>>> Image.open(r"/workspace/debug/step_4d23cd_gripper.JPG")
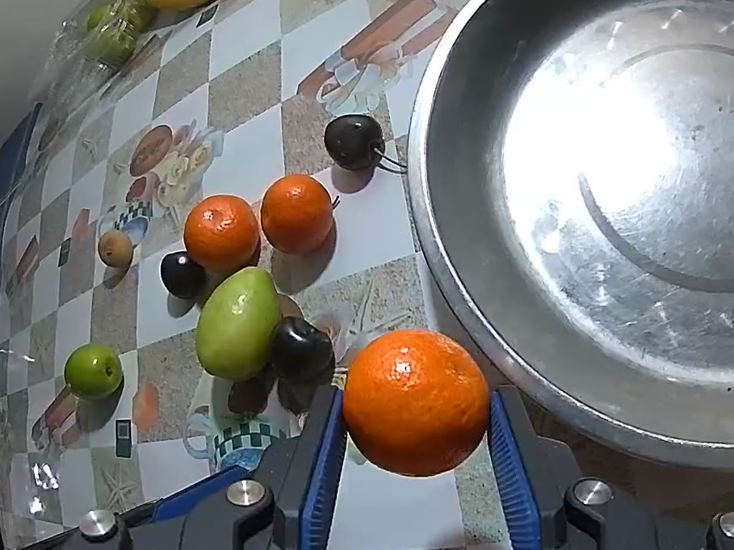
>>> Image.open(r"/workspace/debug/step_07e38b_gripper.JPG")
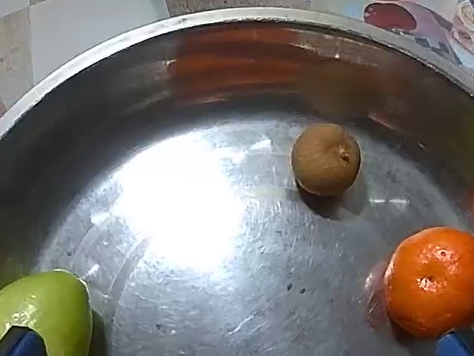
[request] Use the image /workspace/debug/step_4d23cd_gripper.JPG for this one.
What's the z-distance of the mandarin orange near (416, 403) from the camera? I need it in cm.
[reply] roughly 10.6 cm
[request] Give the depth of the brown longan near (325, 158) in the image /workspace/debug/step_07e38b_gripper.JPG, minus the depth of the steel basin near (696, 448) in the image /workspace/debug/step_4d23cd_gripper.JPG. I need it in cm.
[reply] 3.9 cm
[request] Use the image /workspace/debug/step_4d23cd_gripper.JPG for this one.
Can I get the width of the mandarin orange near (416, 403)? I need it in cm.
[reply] roughly 3.4 cm
